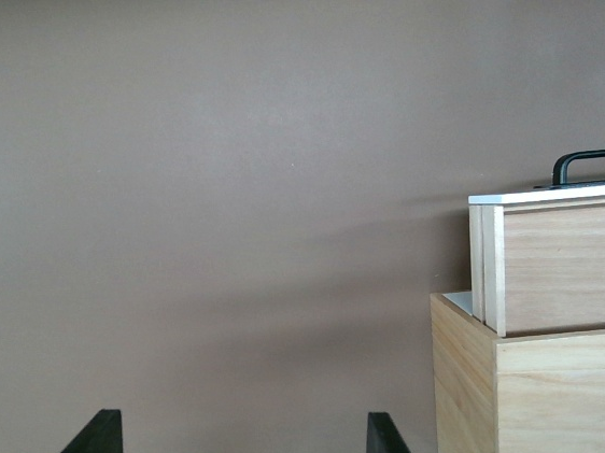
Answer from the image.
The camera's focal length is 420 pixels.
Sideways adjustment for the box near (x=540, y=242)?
0.299 metres right.

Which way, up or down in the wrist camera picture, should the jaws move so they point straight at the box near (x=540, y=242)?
Up.

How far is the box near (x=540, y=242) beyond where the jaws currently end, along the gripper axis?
Approx. 0.289 metres.

